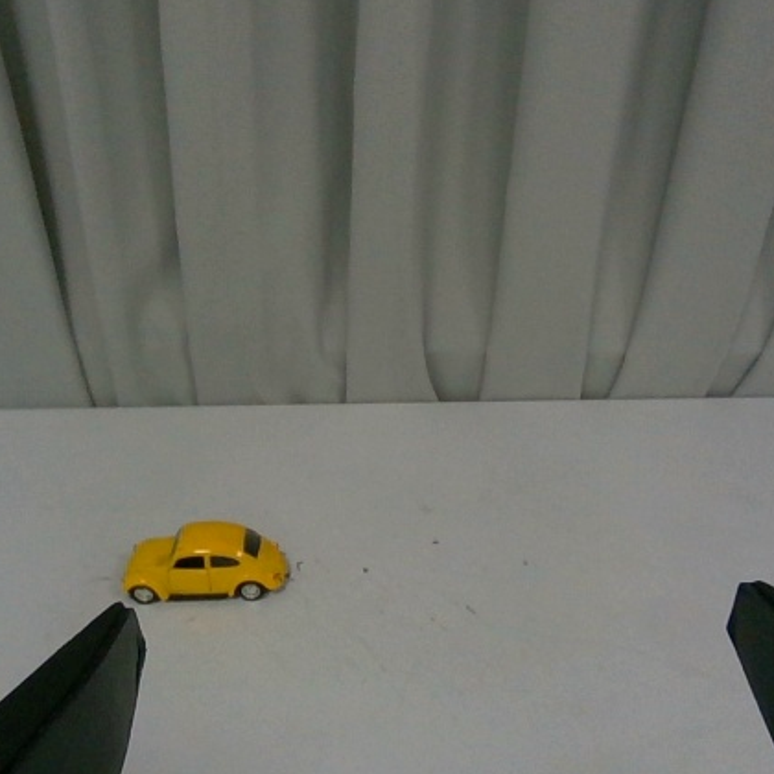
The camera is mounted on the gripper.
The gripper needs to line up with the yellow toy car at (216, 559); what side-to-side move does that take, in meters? Estimate: 0.086 m left.
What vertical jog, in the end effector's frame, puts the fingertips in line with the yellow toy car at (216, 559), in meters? Move 0.210 m down.
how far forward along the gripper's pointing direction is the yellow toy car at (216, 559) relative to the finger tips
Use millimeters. 269 mm more.
